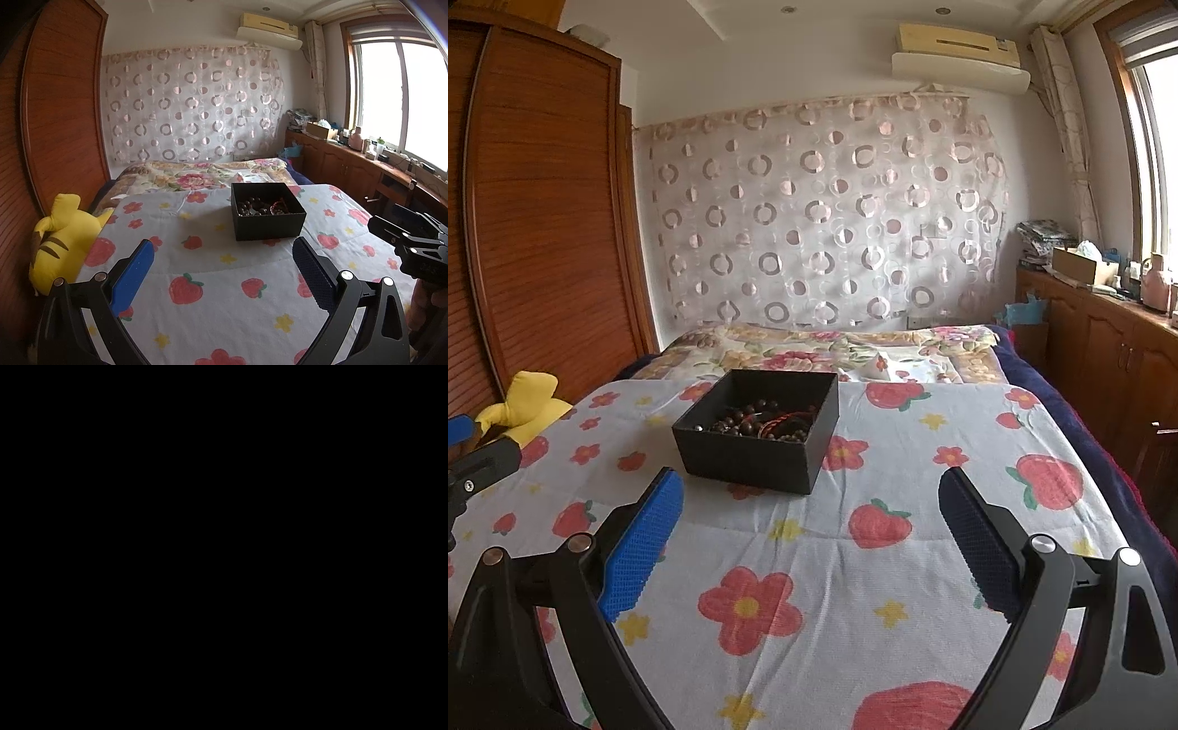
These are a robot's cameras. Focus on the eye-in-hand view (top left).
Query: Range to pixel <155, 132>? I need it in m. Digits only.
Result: 1.895
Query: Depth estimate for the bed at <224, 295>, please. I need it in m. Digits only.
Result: 0.205
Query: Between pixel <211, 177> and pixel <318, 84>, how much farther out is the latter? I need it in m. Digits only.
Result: 0.385
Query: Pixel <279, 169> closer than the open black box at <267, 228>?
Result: no
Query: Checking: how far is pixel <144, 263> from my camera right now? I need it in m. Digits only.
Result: 0.090
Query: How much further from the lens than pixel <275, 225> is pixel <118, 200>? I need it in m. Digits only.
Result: 0.455
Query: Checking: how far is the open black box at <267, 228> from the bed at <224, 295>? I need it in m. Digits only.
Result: 0.138
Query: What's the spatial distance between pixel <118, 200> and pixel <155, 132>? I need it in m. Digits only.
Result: 1.413
